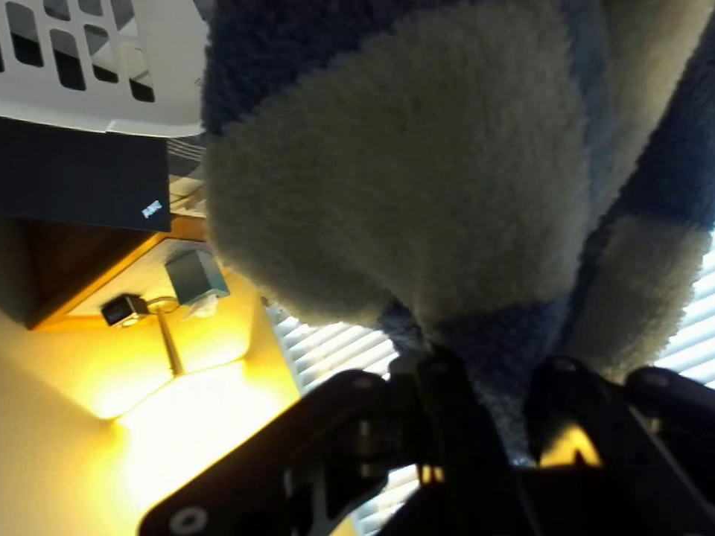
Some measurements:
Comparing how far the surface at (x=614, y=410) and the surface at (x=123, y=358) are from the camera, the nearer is the surface at (x=614, y=410).
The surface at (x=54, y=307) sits 159 centimeters from the camera.
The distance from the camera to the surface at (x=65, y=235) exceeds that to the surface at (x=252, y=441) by 154 centimeters.
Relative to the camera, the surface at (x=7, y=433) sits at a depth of 145 centimeters.
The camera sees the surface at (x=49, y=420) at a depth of 154 centimeters.
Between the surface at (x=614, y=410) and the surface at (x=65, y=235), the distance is 179 centimeters.
